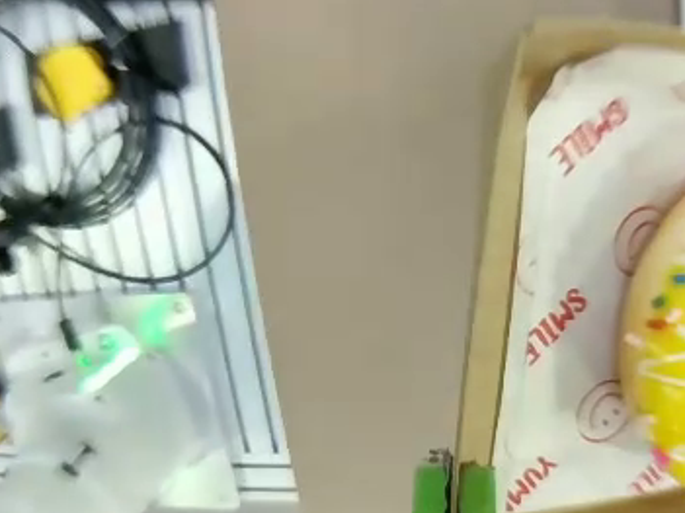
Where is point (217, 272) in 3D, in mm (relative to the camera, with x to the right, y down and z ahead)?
(-109, 13, 614)

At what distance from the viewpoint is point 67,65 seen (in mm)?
537

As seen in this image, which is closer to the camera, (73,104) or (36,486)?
(36,486)

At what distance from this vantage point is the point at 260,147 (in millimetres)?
416

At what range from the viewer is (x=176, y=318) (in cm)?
62.7

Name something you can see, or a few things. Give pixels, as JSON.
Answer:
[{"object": "cardboard tray", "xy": [484, 330]}]

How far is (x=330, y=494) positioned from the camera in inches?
19.44

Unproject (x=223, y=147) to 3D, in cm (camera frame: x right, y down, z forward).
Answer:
(-9.7, -8.9, 57.1)

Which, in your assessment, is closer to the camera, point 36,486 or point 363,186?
point 363,186

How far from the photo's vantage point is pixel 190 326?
63.1cm

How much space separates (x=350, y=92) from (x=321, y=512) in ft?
0.985

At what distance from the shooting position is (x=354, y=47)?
0.387 meters

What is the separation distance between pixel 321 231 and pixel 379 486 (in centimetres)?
19.0

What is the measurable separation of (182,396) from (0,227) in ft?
0.754

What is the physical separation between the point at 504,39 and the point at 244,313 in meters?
0.348

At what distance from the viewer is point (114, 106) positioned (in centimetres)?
56.9

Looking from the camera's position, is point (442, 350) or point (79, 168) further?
point (79, 168)

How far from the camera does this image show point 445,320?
16.99 inches
